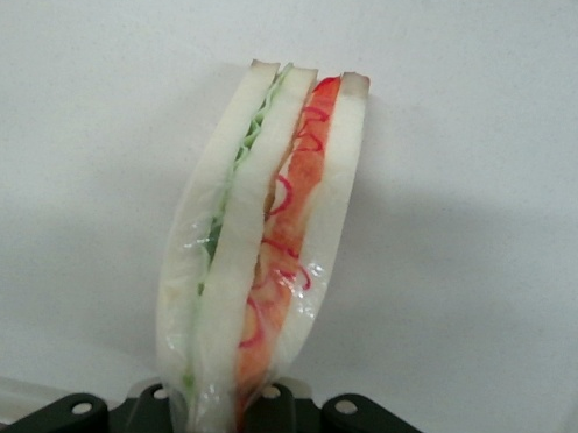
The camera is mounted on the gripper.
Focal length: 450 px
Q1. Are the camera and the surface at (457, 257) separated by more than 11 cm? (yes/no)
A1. yes

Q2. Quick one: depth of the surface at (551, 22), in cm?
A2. 18.9

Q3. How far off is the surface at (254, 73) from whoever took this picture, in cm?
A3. 17.0

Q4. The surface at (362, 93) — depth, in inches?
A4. 6.0

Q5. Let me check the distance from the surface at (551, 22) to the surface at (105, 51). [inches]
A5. 7.3

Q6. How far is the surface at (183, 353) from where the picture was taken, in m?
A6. 0.110

